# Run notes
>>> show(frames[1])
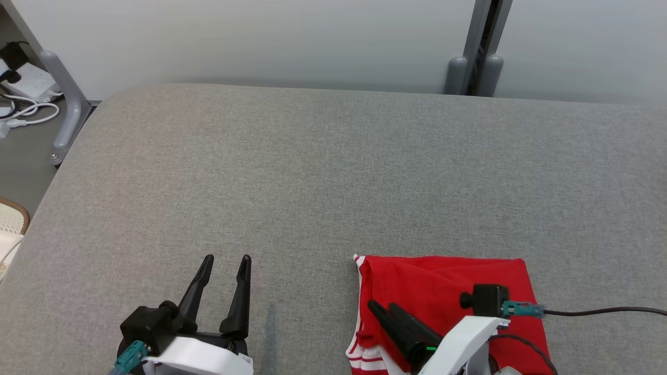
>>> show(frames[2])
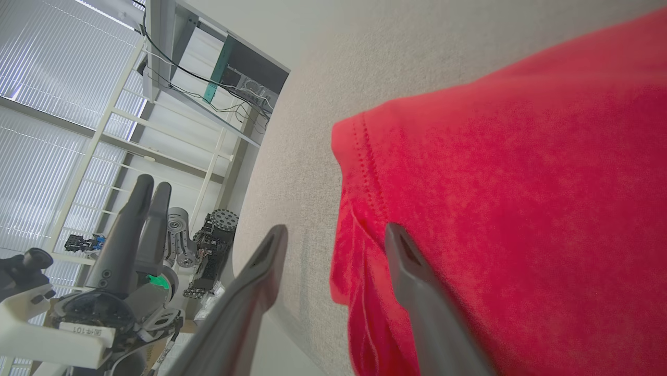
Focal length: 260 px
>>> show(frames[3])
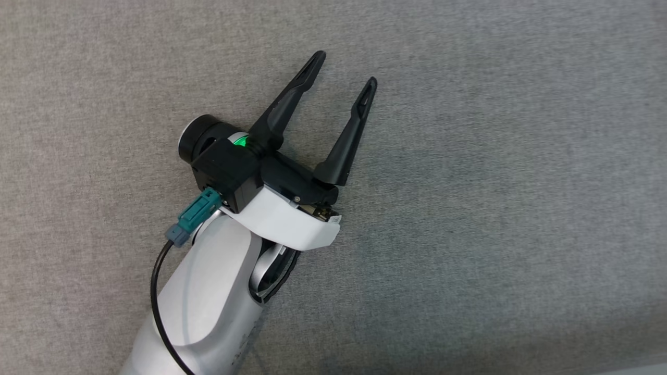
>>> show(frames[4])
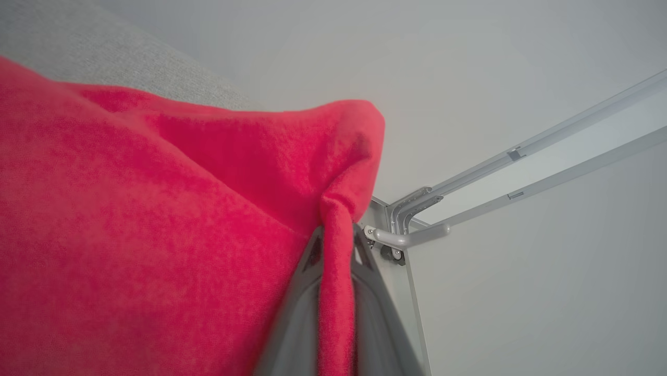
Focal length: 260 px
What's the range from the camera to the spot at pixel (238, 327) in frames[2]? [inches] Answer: That's 2.6in.
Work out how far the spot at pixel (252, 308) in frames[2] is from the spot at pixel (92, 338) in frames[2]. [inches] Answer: About 5.8in.
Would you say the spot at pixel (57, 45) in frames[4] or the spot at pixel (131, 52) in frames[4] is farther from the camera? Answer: My answer is the spot at pixel (131, 52) in frames[4].
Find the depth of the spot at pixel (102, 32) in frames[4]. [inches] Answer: Looks like 7.5in.
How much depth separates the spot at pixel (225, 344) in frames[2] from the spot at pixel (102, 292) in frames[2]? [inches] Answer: 4.0in farther.
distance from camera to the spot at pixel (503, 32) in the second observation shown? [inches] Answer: Maybe 4.9in.
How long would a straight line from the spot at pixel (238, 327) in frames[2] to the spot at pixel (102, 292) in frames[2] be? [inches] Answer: About 6.3in.
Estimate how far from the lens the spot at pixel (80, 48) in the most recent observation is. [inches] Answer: The spot at pixel (80, 48) in the most recent observation sits about 6.8in away.
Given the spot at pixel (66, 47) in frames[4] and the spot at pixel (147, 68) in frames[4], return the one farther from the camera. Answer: That would be the spot at pixel (147, 68) in frames[4].
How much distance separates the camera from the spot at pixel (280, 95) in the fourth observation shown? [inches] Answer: Estimated at 19.6in.
